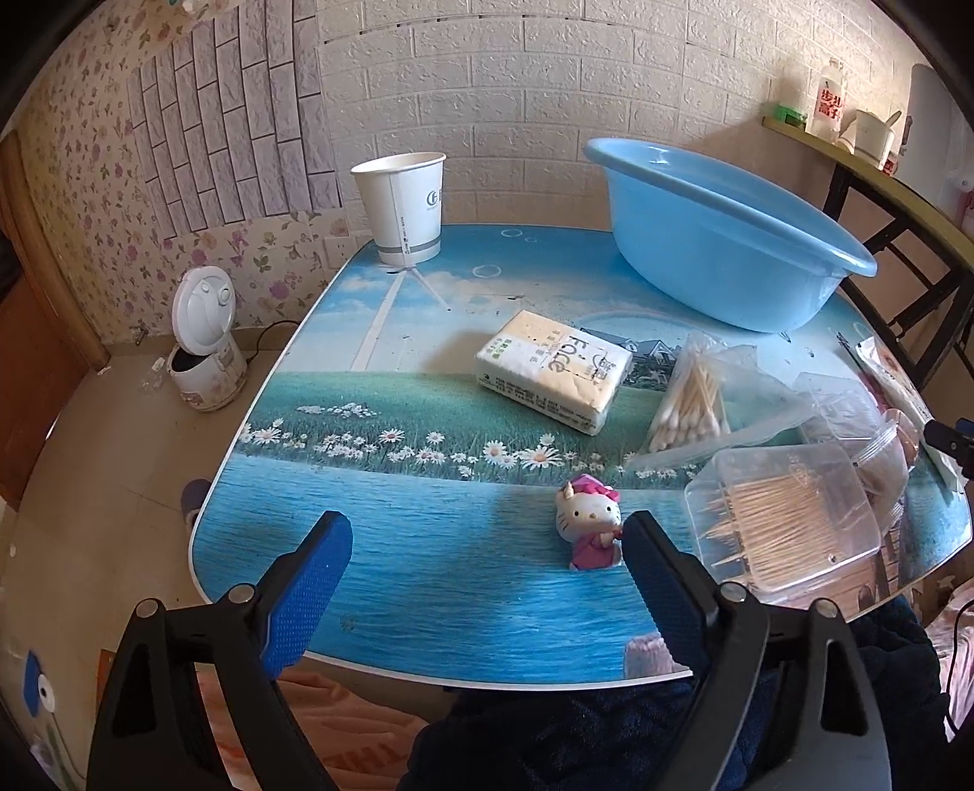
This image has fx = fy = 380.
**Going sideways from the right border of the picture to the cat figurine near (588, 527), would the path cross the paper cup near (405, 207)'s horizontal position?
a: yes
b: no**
b

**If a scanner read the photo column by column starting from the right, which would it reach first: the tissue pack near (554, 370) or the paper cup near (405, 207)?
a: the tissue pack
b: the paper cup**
a

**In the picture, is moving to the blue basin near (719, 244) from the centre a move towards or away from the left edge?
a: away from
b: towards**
a

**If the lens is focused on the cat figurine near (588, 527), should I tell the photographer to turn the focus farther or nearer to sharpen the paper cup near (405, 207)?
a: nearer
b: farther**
b

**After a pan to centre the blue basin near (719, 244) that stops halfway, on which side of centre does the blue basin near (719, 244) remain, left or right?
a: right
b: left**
a

